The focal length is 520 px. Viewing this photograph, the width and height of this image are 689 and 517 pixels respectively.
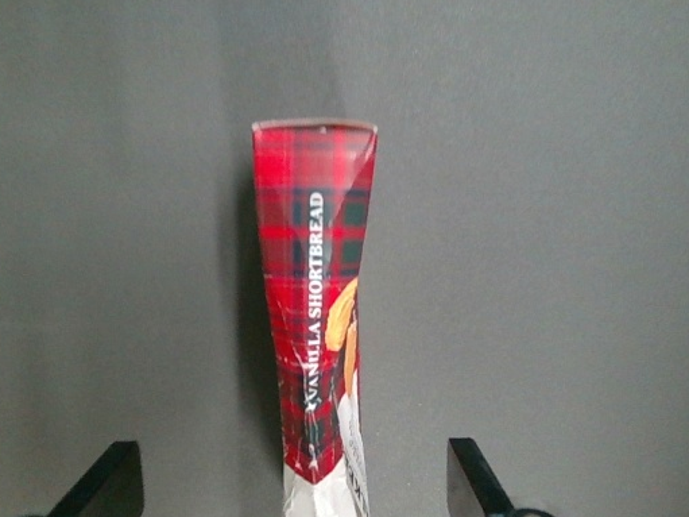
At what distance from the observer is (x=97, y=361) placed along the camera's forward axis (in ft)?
0.901

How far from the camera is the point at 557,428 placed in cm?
30.7

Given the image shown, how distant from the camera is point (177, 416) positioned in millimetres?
284

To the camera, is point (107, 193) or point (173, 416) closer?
point (107, 193)

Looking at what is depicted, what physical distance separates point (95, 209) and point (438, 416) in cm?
21.7

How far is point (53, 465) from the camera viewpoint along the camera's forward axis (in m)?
0.281

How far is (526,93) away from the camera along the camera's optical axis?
0.898 feet

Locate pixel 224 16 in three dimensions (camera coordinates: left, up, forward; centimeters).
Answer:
(5.8, 11.6, 25.4)

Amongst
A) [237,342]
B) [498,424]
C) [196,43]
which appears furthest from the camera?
[498,424]

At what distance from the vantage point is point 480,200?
0.280 m

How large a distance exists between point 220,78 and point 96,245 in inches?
4.14

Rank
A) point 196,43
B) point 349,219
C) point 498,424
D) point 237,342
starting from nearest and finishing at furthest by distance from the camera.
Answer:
point 349,219 < point 196,43 < point 237,342 < point 498,424

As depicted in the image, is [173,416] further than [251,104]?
Yes

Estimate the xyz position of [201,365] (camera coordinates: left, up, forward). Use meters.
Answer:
(0.078, -0.058, 0.280)

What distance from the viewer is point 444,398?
0.975ft

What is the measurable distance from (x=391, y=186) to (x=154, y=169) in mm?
121

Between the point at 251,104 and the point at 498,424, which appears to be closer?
the point at 251,104

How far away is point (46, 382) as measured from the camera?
27.4 cm

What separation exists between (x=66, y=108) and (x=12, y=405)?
0.526 feet

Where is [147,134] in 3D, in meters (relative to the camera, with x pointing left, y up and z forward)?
(0.098, 0.062, 0.259)

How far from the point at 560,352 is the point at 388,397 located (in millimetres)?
101

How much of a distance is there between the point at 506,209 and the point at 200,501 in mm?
237

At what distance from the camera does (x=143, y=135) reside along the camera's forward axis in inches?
10.18
